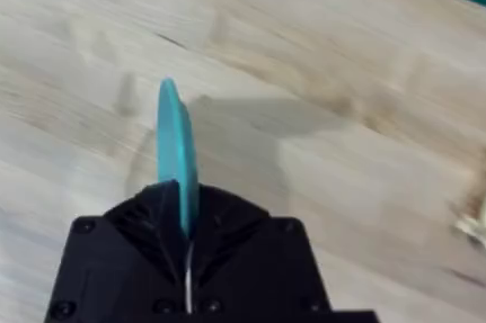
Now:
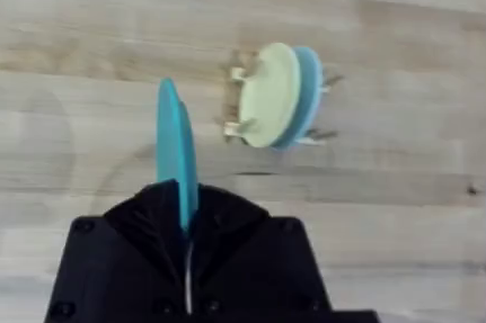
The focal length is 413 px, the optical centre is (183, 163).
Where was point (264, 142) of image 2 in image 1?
out of view
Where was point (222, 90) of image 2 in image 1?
[472, 176]
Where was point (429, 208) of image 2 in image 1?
out of view
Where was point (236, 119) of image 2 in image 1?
[475, 216]
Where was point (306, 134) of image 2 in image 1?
out of view
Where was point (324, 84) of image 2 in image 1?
out of view
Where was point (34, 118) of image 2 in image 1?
[263, 137]
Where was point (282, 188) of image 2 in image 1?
out of view
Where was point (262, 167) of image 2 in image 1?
[477, 274]
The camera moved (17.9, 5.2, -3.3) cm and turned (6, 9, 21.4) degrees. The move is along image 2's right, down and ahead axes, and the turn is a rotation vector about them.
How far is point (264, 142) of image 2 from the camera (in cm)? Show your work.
Same point in image 1: out of view, so can't triangulate
Estimated depth ≈ 44.0 cm
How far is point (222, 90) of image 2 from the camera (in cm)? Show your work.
Same point in image 1: (472, 176)
Lens distortion: small
Without the rotation = (472, 176) rotated by (-6, -9, -21.4) degrees = (379, 130)
Disparity in x = 379 - 222 = 157 px
Pixels from centre = 379 - 183 = 196 px
Depth = (focal length · move right - pixels from centre · move ahead) / disparity = (413 · 17.9 - 196 · (-3.3)) / 157 = (7392.7 - (-646.8)) / 157 = 8039.5 / 157 = 51.2 cm
